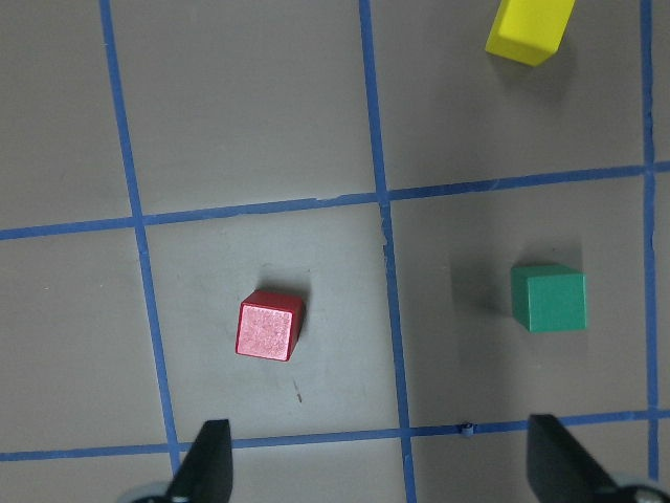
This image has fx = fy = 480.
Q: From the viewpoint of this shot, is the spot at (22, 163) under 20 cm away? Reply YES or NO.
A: NO.
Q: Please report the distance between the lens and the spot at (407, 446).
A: 45.8 cm.
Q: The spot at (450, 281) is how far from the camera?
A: 43.1 cm.
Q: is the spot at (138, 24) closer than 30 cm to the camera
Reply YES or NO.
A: NO.
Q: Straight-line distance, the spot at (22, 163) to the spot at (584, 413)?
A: 56.4 cm.
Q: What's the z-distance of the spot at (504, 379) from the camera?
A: 44.5 cm.
